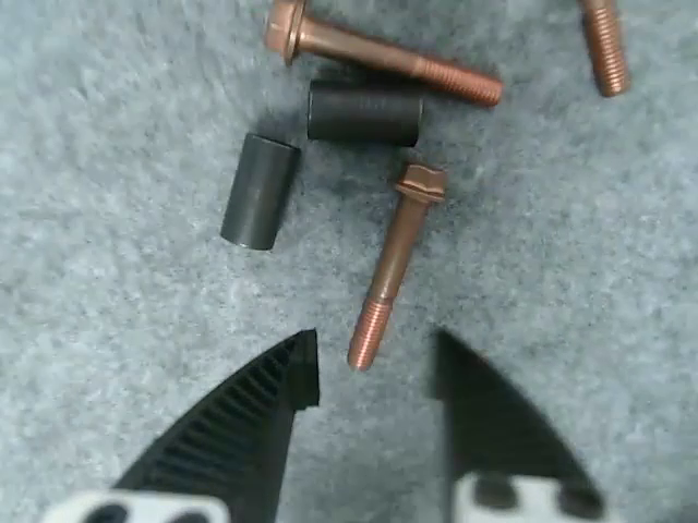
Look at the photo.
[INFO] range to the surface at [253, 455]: 0.089 m
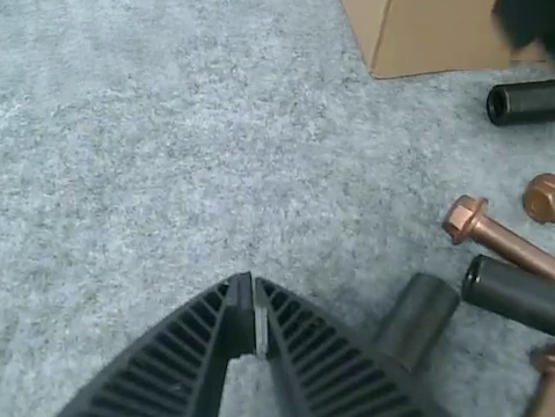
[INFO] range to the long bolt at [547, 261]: 0.191 m
